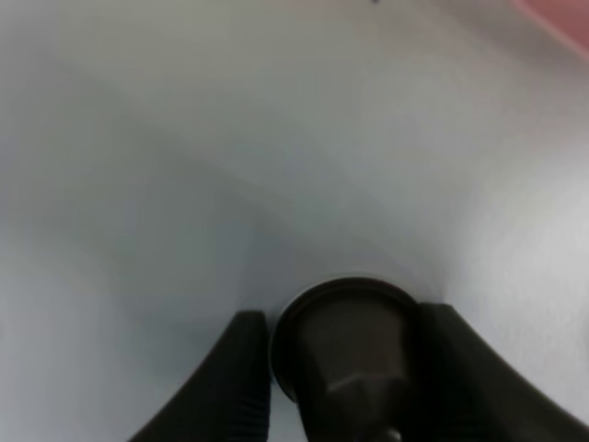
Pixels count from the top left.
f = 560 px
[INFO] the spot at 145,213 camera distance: 11 cm
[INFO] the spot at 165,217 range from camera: 11 cm
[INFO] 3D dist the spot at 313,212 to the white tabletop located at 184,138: 3 cm
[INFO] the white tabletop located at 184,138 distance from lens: 11 cm
